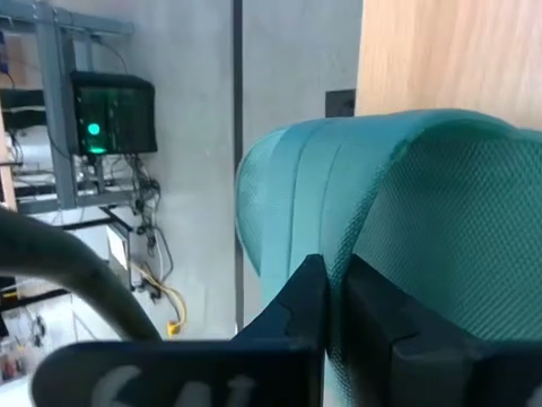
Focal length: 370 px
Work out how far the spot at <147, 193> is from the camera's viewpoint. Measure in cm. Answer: Close to 267.0 centimeters.
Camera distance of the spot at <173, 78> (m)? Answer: Around 2.230 meters.
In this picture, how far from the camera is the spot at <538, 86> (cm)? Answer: The depth is 13.5 centimeters.
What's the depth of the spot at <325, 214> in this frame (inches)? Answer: It's roughly 4.0 inches from the lens.
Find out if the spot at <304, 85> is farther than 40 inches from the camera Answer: Yes
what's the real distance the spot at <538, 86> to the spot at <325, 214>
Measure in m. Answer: Best guess: 0.108 meters.
